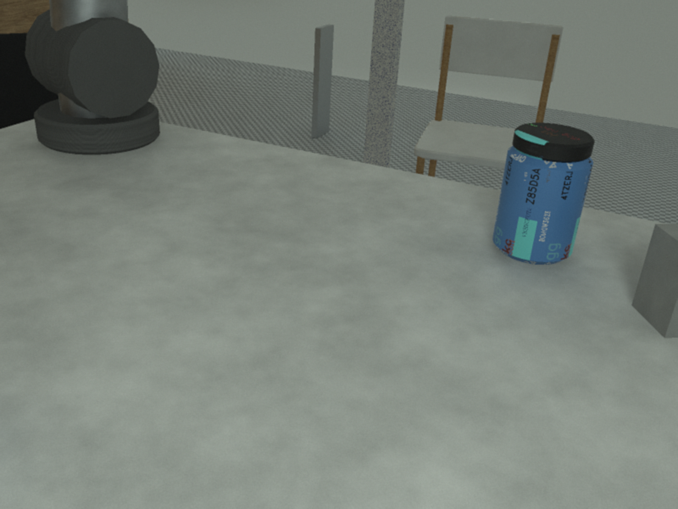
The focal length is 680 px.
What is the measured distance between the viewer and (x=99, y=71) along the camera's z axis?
73.6 centimetres

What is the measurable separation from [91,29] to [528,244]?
0.500m

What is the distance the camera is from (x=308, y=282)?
1.751ft

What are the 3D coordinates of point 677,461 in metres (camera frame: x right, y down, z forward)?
(0.188, 0.115, 0.377)

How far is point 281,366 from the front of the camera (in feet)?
1.430

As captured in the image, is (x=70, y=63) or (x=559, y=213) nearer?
(x=559, y=213)

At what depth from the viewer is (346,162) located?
79.1cm

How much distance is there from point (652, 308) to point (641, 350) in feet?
0.148

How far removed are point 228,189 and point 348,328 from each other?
27.7cm

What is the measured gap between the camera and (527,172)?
1.798 ft

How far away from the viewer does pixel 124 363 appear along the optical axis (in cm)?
43.0

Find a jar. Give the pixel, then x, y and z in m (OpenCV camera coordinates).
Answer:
(543, 192), at (0.166, -0.050, 0.548)

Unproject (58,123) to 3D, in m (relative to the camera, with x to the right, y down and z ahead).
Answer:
(-0.313, -0.146, 0.754)

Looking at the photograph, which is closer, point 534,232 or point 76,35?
point 534,232

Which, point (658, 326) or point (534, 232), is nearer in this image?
point (658, 326)

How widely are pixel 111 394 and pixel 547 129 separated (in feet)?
1.307

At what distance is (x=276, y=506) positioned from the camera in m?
0.334

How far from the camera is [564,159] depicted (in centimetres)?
53.6
